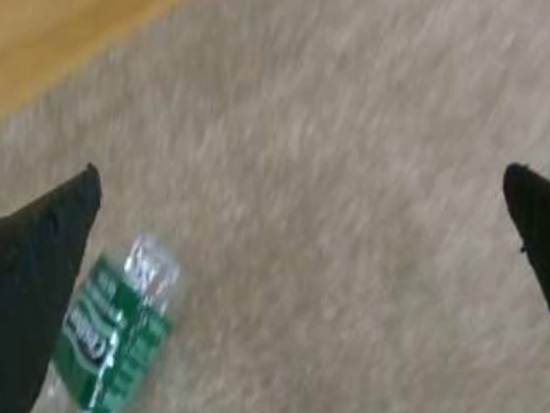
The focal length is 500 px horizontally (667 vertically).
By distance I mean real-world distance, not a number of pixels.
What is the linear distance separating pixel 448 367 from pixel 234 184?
0.158m

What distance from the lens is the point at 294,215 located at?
32.7 centimetres

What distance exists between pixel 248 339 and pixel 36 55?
0.224 m

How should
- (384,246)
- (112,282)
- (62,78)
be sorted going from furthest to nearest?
(62,78) > (384,246) > (112,282)

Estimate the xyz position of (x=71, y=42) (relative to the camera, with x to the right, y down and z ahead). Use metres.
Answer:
(-0.155, -0.094, 0.371)

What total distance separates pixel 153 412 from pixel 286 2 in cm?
25.9

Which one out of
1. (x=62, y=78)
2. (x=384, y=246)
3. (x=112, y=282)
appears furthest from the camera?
(x=62, y=78)

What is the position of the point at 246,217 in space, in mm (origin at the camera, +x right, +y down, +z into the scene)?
(-19, 5, 327)

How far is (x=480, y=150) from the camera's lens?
342mm

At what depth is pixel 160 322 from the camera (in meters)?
0.259

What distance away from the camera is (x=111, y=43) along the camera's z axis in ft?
1.284

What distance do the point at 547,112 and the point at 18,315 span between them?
14.35 inches

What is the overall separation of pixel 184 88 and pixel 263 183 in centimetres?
8.9

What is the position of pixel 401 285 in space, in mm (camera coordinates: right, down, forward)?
(77, 35, 305)

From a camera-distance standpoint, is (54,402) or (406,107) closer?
(54,402)

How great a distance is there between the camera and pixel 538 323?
29.3 cm

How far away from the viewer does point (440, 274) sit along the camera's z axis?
1.008ft

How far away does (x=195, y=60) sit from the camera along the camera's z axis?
38.3 cm

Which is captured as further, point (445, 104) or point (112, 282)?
point (445, 104)

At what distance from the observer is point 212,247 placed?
0.320 m

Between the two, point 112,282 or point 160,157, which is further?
point 160,157

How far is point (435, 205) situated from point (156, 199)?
0.185 m

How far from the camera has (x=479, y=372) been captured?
0.930 feet
